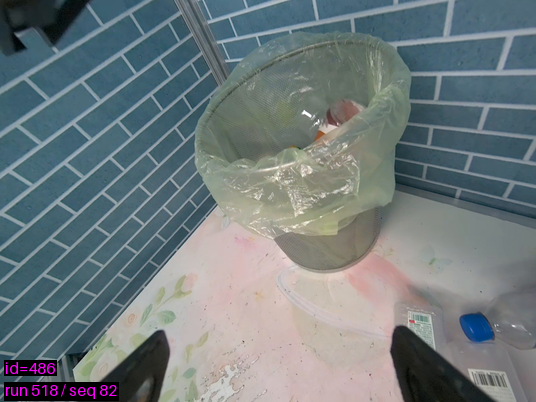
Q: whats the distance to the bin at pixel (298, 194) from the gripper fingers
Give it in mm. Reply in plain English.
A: Measured at the fingertips, my distance to the bin at pixel (298, 194) is 123 mm.
